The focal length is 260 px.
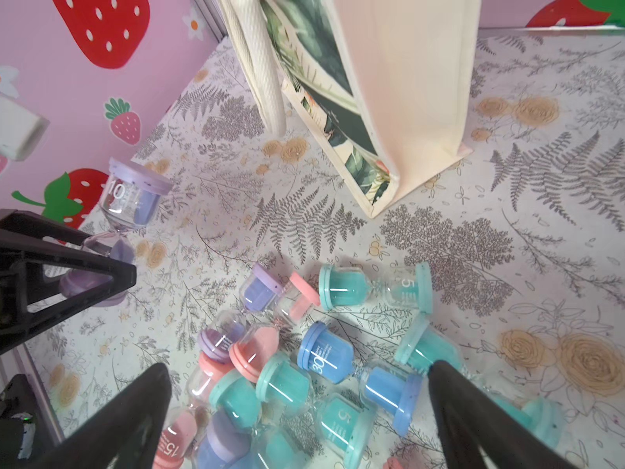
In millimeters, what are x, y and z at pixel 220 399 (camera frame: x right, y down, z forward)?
(-90, 149, 252)

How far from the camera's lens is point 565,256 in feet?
0.80

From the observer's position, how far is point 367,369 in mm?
232

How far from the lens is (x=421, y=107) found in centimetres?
25.3

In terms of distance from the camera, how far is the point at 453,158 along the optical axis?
0.31 m

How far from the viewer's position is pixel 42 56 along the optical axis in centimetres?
43.2

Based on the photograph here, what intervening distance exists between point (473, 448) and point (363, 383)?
15.3 centimetres

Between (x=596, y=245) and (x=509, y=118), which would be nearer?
(x=596, y=245)

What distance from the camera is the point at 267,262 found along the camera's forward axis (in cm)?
33.8

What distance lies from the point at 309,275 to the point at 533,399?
20.8cm

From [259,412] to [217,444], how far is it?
0.04m

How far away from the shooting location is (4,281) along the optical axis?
0.13 m

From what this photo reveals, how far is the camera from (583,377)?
0.694 feet

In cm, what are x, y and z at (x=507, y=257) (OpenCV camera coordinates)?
(18.2, 2.0, 25.8)

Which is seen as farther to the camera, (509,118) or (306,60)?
(509,118)

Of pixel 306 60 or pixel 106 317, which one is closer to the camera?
pixel 306 60

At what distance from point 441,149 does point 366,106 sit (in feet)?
0.52
